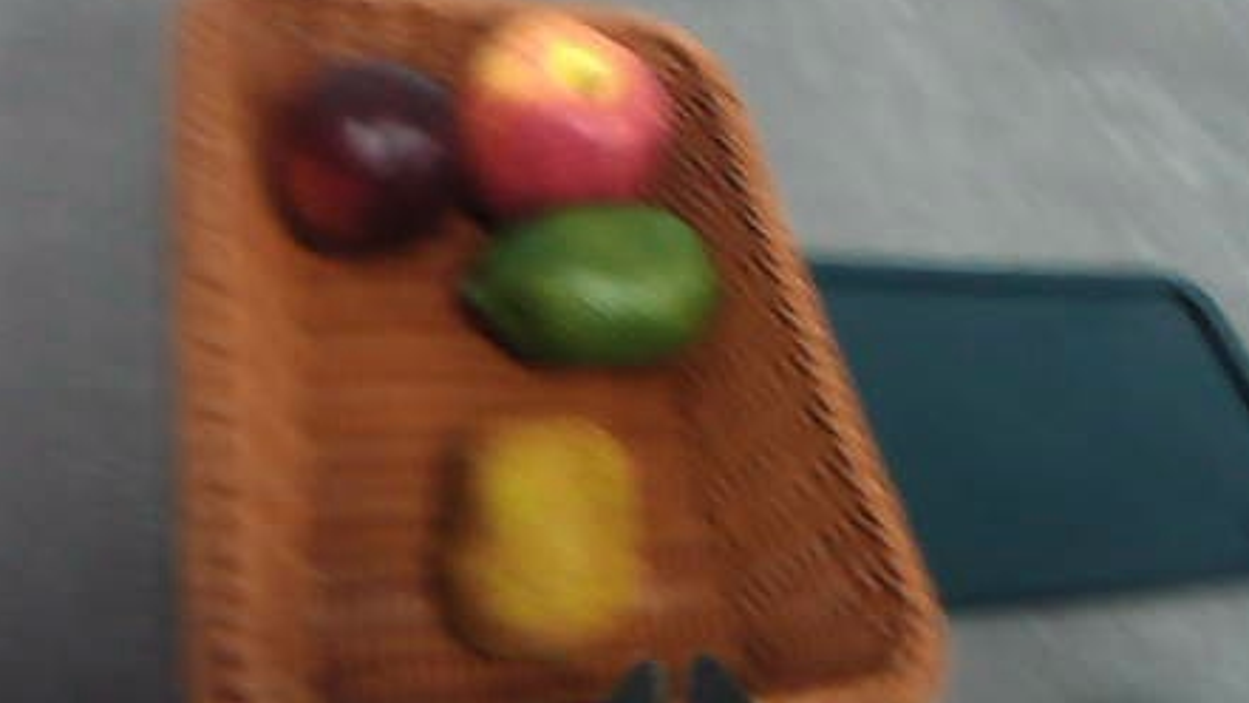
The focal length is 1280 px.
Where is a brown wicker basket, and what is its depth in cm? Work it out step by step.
Position in the image: (332, 375)
Edges: (181, 392), (844, 378)
Apparent span = √((844 − 181)² + (392 − 378)²) = 663 px
Physical span ≈ 19.4 cm
Distance = focal length × physical span / apparent span = 1280 × 19.4 / 663 = 37.5 cm
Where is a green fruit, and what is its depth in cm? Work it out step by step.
Position in the image: (596, 282)
Edges: (465, 284), (717, 284)
Apparent span = 717 − 465 = 252 px
Physical span ≈ 8.2 cm
Distance = focal length × physical span / apparent span = 1280 × 8.2 / 252 = 41.7 cm
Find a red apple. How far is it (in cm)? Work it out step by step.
Position in the image: (565, 111)
Edges: (462, 123), (663, 94)
Apparent span = √((663 − 462)² + (123 − 94)²) = 203 px
Physical span ≈ 6.9 cm
Distance = focal length × physical span / apparent span = 1280 × 6.9 / 203 = 43.5 cm
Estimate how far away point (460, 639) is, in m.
0.363
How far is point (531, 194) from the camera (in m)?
0.426
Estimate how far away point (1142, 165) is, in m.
0.676
